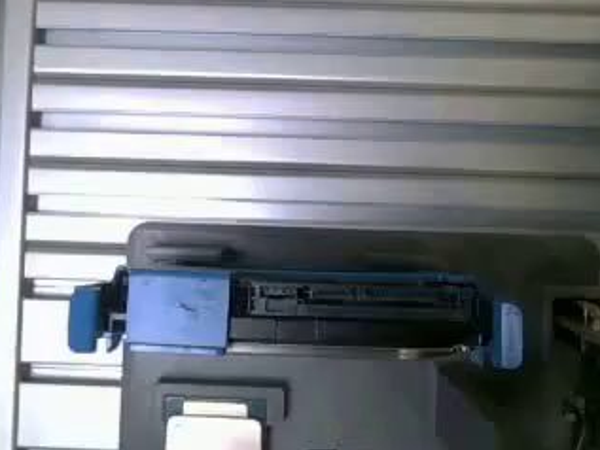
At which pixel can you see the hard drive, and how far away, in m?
(292, 311), 0.196 m

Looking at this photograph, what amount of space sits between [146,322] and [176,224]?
0.17m

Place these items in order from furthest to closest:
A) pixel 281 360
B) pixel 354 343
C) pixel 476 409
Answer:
pixel 281 360 > pixel 476 409 > pixel 354 343

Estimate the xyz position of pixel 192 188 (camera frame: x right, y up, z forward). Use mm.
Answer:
(-51, 18, 353)

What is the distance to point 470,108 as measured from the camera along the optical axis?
35.3 cm

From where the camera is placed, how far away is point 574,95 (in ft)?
1.16

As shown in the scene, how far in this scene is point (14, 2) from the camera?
351 mm

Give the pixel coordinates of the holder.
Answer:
[538, 275]

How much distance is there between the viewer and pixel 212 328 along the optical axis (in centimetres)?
19.0

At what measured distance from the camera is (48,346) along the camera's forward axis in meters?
0.35

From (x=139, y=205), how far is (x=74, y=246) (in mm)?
37

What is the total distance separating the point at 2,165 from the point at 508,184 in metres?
0.24

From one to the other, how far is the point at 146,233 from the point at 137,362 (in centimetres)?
5.9

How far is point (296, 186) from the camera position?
1.158ft

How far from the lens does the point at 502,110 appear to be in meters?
0.35

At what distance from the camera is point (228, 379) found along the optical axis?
13.54 inches

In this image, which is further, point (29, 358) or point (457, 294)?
point (29, 358)

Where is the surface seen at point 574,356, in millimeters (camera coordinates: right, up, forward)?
(124, -59, 341)

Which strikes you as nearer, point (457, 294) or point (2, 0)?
point (457, 294)
